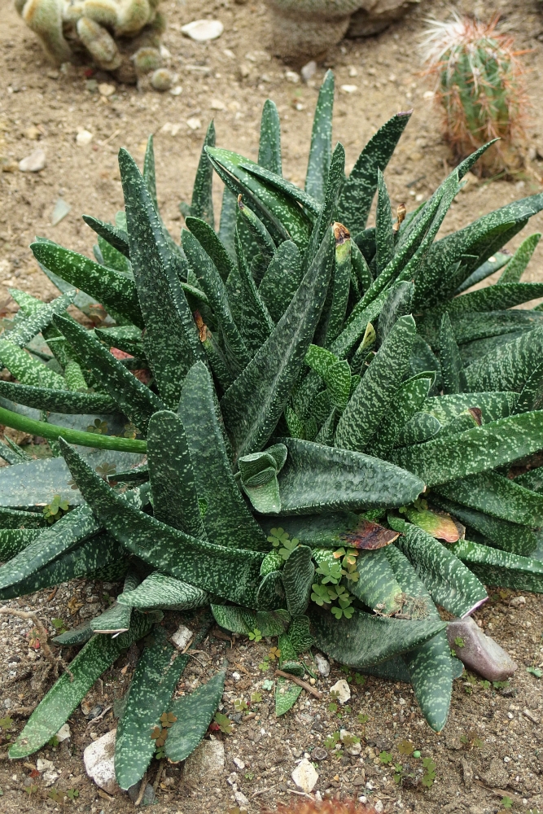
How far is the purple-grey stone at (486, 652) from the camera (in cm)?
106.8
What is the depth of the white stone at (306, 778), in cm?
102.3
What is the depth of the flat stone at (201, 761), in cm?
102.9
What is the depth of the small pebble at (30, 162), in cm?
161.1
